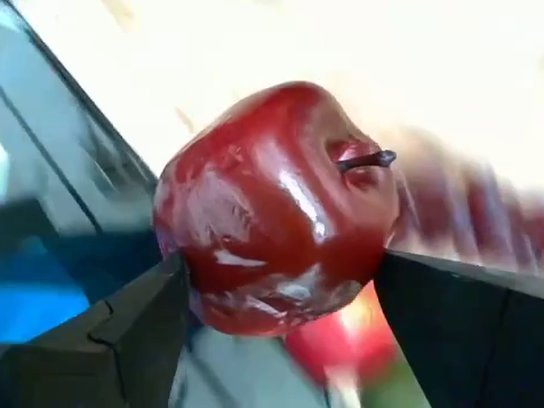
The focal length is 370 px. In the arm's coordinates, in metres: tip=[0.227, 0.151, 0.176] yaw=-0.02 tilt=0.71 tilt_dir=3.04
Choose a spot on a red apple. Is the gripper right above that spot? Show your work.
Red apple: pixel (274, 208)
Going straight down, the gripper lands at: (283, 266)
Error right in the picture ≈ 0.002 m
Error up in the picture ≈ 0.020 m
Picture right, in the arm's axes = (cos(yaw), sin(yaw)) = (cos(-0.02), sin(-0.02)) = (1.000, -0.020)
Picture up, in the arm's axes = (-sin(yaw), cos(yaw)) = (0.020, 1.000)
Move = error right × picture right + error up × picture up = 0.002 × (1.000, -0.020) + 0.020 × (0.020, 1.000) = (0.002, 0.020) m
Target = tip + move = (0.227, 0.151) + (0.002, 0.020) = (0.229, 0.171) m
Length of the move = √(0.002² + 0.020²) = 0.02010 m
Lined up (within 0.02 m)? 0.02010 ≥ 0.02, so no
